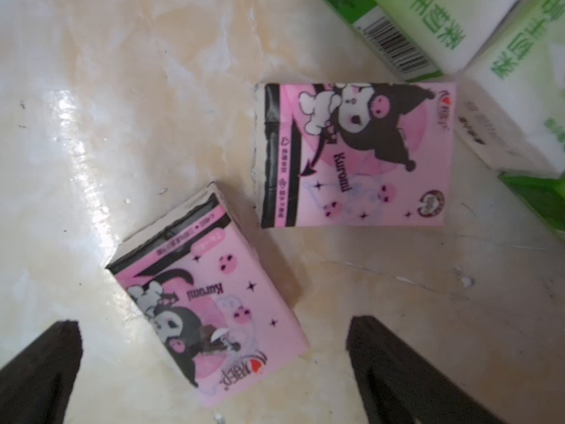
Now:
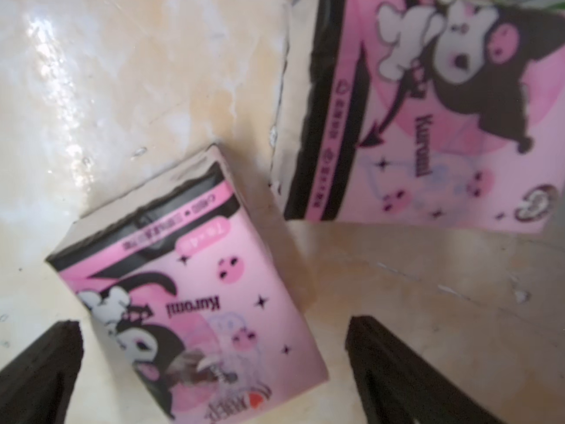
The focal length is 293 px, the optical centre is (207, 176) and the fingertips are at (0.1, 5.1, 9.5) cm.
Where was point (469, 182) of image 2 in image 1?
[378, 192]
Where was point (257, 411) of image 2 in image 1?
[258, 375]
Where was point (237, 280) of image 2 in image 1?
[233, 271]
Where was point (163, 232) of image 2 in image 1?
[182, 241]
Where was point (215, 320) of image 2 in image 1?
[220, 301]
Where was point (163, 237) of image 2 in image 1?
[182, 244]
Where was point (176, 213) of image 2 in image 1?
[190, 227]
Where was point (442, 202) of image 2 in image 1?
[364, 207]
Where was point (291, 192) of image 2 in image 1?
[264, 209]
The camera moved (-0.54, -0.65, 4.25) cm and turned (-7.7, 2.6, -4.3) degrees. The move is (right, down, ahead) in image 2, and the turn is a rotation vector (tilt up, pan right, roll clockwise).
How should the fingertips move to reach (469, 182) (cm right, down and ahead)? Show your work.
Match in image 1: (378, 192)
Lens distortion: small
Without the rotation = (378, 192) rotated by (7.7, -2.6, 4.3) degrees = (360, 165)
Disparity in x = 360 - 469 = -109 px
Pixels from centre = 360 - 207 = 153 px
Depth = (focal length * move right - pixels from centre * move ahead) / disparity = (293 * (-0.54) - 153 * 4.25) / (-109) = (-158.22 - 650.25) / (-109) = -808.47 / (-109) = 7.4 cm
Right of the camera = (x - centre x) * depth / focal length = (469 - 207) * 7.4 / 293 = 6.6 cm
Down from the camera = (y - centre y) * depth / focal length = (182 - 176) * 7.4 / 293 = 0.2 cm
From the fingertips = (right, down, depth) - fingertips = (6.6, 0.2, 7.4) - (0.1, 5.1, 9.5) = (6.5, -4.9, -2.1) cm
Between the fingers? no
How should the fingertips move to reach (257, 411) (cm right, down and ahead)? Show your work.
Match in image 1: (258, 375)
Lens distortion: small
Without the rotation = (258, 375) rotated by (7.7, -2.6, 4.3) degrees = (229, 324)
Disparity in y = 324 - 411 = -87 px
Pixels from centre = 324 - 176 = 148 px
Depth = (focal length * move down - pixels from centre * move ahead) / disparity = (293 * (-0.65) - 148 * 4.25) / (-87) = (-190.45 - 629) / (-87) = -819.45 / (-87) = 9.4 cm
Right of the camera ≈ 1.6 cm
Down from the camera ≈ 7.0 cm
From the fingertips = (right, down, depth) - fingertips = (1.6, 7.0, 9.4) - (0.1, 5.1, 9.5) = (1.5, 1.9, -0.1) cm
Between the fingers? maybe
